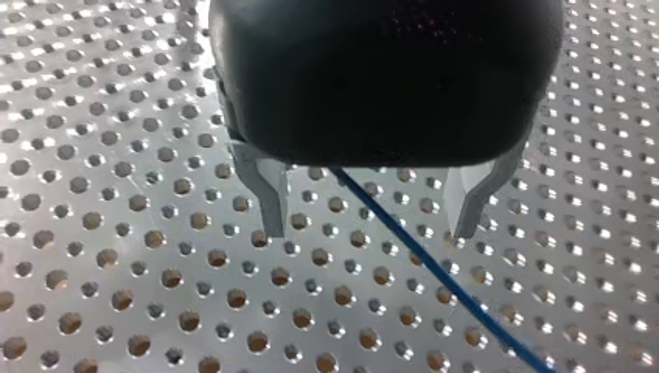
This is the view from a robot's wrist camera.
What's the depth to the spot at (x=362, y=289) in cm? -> 20.3 centimeters
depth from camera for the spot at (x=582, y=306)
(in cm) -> 21.0 centimeters
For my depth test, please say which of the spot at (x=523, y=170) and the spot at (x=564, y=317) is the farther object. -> the spot at (x=523, y=170)
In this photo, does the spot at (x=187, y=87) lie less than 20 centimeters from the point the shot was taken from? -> no
